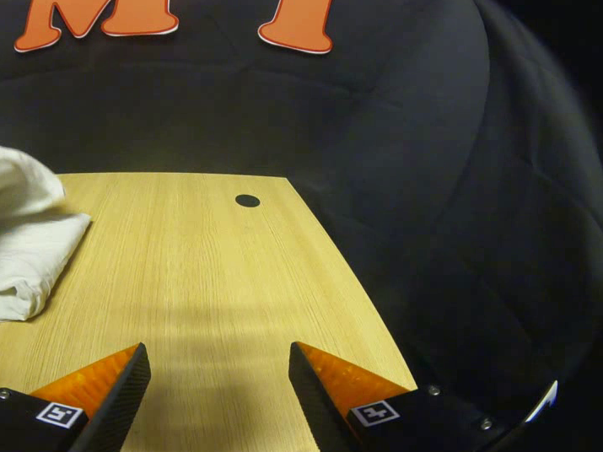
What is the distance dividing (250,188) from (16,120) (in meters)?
0.61

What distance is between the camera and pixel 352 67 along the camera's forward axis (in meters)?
0.51

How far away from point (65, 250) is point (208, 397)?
0.994 feet

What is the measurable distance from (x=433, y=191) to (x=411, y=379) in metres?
0.47

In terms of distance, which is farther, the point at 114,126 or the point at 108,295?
the point at 114,126

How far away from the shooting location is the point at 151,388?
0.647 feet

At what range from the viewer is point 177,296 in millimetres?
315

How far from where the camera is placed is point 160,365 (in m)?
0.22

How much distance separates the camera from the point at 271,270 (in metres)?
0.41

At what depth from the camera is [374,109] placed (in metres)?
0.61

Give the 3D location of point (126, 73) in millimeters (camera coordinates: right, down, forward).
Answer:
(-304, -350, 365)

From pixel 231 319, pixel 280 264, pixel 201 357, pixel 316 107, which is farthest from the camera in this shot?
pixel 316 107

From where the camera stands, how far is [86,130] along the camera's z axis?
0.41 meters

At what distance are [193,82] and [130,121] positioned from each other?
0.17 metres

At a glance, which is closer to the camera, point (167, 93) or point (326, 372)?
point (326, 372)

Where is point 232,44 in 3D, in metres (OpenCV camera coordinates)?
(-0.096, -0.402, 0.403)

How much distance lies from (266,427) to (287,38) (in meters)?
0.69

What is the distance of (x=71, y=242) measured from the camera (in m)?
0.29

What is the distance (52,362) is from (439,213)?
782 millimetres

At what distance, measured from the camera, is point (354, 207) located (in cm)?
75.9

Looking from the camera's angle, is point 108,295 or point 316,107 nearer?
point 108,295

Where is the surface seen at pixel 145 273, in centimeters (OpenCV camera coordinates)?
(-21.6, 7.8, 32.8)

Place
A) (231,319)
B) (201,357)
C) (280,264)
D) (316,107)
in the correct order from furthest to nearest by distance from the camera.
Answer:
(316,107), (280,264), (231,319), (201,357)
